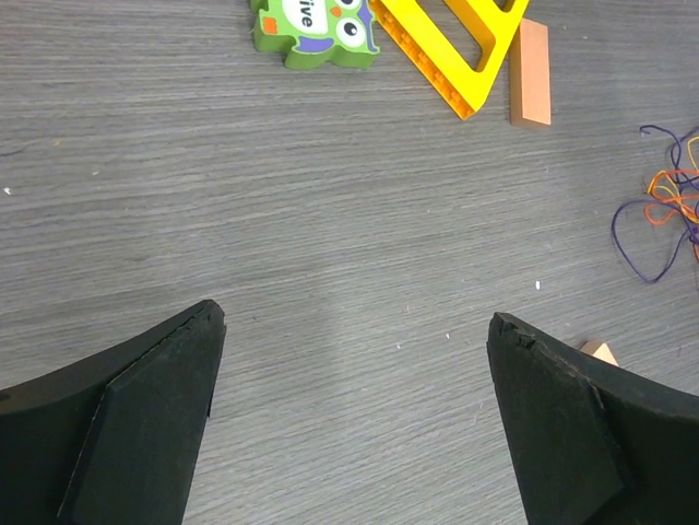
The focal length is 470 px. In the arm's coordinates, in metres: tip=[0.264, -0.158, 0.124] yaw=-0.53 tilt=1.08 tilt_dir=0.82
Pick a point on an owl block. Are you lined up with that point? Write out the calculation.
Owl block: at (315, 30)
Spot straight below the gripper: (277, 330)
Offset right in the picture: about 0.010 m
Offset up in the picture: about 0.163 m
Picture right, in the arm's axes = (cos(yaw), sin(yaw)) = (cos(-0.53), sin(-0.53)) = (0.863, -0.506)
Picture up, in the arm's axes = (-sin(yaw), cos(yaw)) = (0.506, 0.863)
Move = offset right * picture right + offset up * picture up = 0.010 * (0.863, -0.506) + 0.163 * (0.506, 0.863) = (0.091, 0.136) m
Goal = tip + move = (0.264, -0.158) + (0.091, 0.136) = (0.355, -0.022) m
Distance to move = sqrt(0.091^2 + 0.136^2) = 0.164 m
Lined up (within 0.02 m)? 0.164 >= 0.02, so no
